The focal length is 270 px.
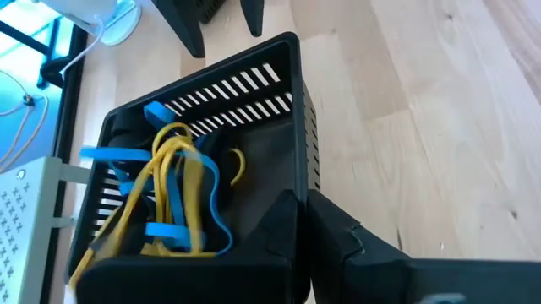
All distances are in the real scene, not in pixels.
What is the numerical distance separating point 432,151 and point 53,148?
569 millimetres

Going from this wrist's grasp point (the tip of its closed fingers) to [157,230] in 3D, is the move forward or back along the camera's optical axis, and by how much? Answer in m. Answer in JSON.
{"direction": "forward", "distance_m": 0.035}

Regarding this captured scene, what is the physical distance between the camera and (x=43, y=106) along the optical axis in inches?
88.05

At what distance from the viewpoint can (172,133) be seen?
0.178m

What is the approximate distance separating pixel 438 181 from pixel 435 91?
0.090 meters

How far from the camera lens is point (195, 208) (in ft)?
0.512

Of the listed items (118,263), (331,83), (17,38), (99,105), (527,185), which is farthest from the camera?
(17,38)

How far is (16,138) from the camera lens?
2.242 metres

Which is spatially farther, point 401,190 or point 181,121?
point 401,190

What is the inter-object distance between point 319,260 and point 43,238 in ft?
0.766

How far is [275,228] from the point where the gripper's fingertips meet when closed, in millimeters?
39

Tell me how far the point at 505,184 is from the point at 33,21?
391.6cm

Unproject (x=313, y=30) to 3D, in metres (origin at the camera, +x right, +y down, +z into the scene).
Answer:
(0.051, -0.157, 0.345)

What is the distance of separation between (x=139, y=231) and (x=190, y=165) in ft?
0.147

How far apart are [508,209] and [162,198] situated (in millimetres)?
260

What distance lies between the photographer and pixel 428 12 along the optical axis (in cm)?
29.2

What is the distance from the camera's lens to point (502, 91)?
0.796 ft

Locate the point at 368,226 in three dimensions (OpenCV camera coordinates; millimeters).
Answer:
(89, 67, 254)

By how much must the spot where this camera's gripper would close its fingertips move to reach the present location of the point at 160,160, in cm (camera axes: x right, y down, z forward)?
(-7.6, -1.5, 5.1)

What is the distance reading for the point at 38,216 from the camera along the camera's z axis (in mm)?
210

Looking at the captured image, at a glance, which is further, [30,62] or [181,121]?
[30,62]

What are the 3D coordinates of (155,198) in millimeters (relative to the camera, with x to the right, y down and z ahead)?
(-66, 25, 154)

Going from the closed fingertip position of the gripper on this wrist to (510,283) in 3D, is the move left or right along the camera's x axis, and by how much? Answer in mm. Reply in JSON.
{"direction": "right", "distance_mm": 21}

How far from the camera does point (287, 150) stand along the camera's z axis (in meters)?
0.172

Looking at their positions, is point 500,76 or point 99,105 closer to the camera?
point 500,76

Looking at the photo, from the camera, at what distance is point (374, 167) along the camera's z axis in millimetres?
268

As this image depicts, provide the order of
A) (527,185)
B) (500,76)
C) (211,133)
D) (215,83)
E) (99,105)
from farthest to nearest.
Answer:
(99,105) → (500,76) → (527,185) → (211,133) → (215,83)
